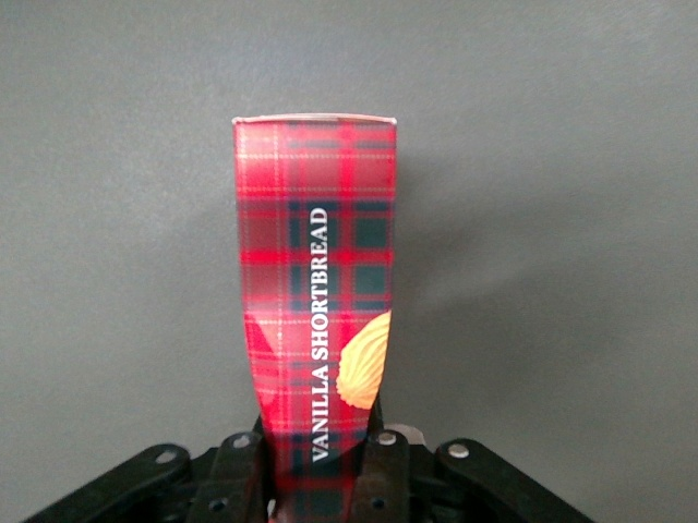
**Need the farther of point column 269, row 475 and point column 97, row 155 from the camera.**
point column 97, row 155

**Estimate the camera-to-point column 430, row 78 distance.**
20 cm

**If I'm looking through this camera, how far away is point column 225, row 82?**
20 cm

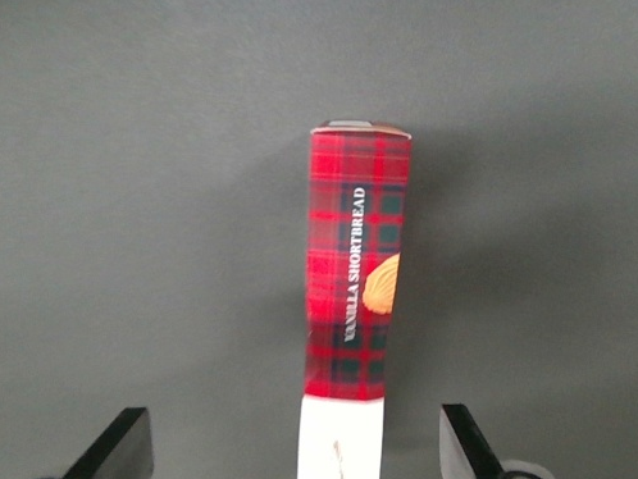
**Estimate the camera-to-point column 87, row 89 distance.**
30 cm

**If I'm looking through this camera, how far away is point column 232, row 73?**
29 cm

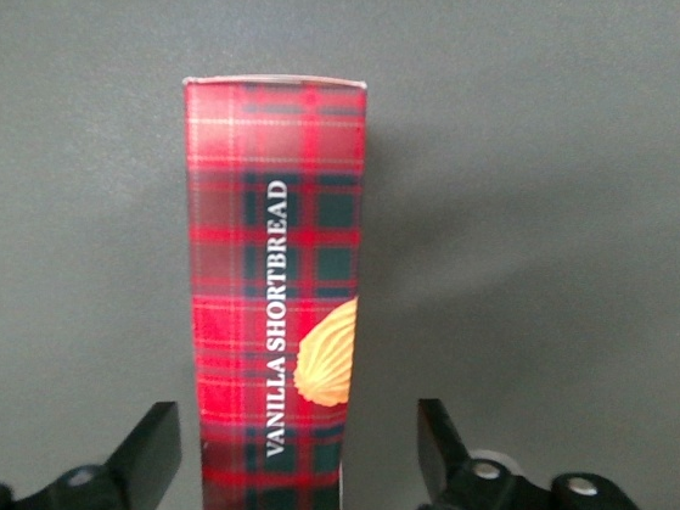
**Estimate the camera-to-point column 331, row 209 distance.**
11 cm

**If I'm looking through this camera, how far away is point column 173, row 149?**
20 cm

